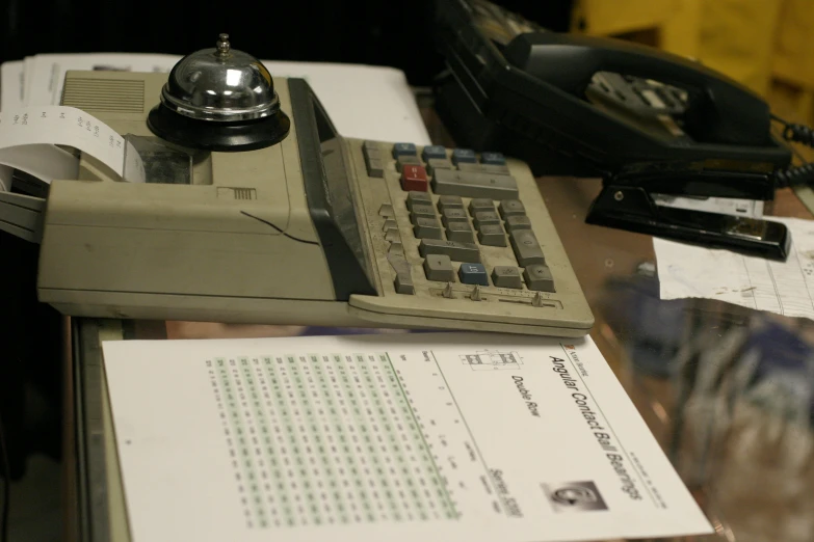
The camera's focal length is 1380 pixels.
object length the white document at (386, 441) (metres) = 0.266
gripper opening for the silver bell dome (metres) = 0.059
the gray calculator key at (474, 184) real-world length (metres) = 0.051
